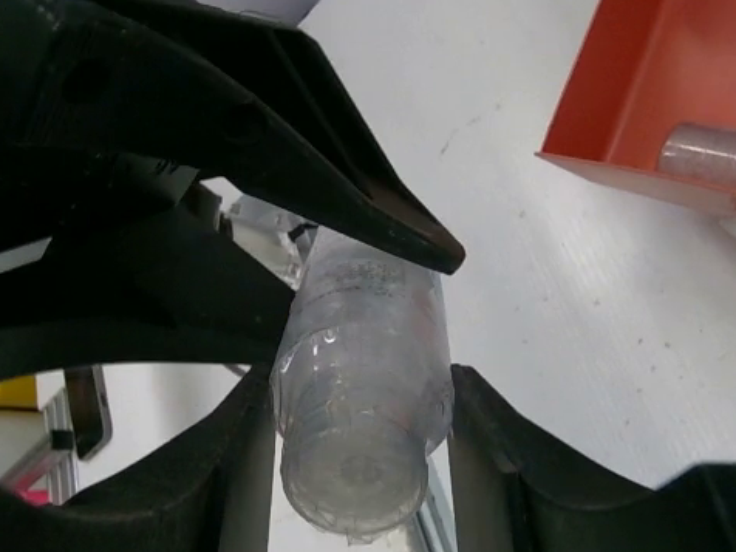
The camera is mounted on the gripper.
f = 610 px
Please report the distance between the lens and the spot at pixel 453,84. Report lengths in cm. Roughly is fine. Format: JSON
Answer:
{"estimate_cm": 50}
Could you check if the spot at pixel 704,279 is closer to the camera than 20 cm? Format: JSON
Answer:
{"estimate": false}
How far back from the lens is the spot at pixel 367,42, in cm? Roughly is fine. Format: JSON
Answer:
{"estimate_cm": 58}
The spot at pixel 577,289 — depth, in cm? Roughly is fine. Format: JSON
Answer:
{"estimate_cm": 40}
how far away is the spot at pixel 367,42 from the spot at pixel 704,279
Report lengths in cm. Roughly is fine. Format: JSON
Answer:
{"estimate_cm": 38}
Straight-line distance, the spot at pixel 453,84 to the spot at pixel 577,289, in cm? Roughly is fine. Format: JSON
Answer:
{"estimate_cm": 21}
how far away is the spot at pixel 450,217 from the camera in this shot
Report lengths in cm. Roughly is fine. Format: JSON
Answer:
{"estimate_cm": 48}
